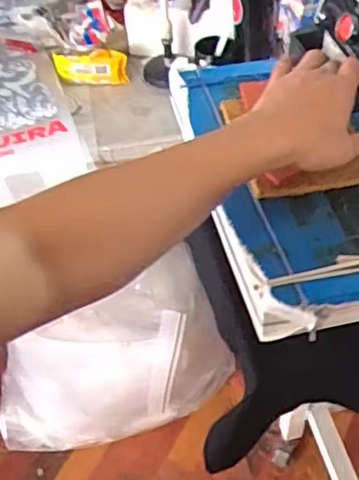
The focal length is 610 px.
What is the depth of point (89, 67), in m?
1.219
